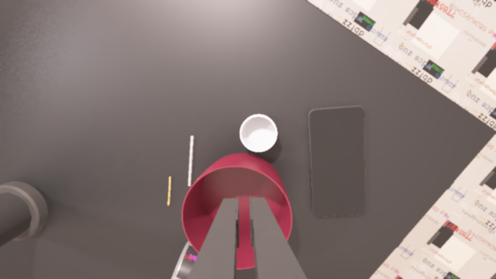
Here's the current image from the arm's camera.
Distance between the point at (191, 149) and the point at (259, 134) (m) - 0.099 m
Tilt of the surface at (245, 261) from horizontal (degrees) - 89°
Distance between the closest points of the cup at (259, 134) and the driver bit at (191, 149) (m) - 0.072 m
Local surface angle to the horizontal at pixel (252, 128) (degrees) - 0°
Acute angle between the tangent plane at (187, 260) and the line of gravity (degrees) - 32°
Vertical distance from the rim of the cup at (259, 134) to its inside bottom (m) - 0.030 m
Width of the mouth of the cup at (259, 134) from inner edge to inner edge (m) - 0.044 m
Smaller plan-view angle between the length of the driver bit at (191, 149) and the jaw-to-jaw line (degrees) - 83°
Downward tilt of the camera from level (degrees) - 79°
